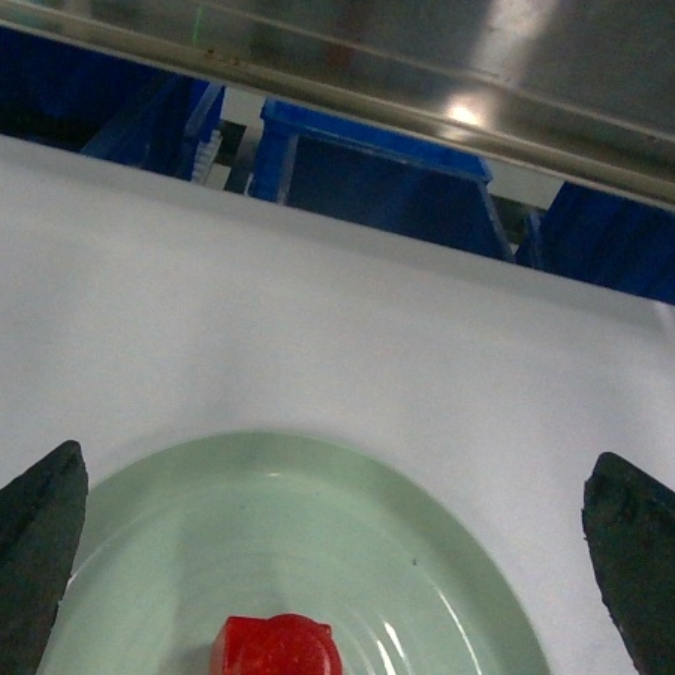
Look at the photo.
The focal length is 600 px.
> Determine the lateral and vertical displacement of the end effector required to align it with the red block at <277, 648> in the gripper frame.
0.4 in to the left; 2.8 in down
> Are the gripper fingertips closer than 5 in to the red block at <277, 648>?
yes
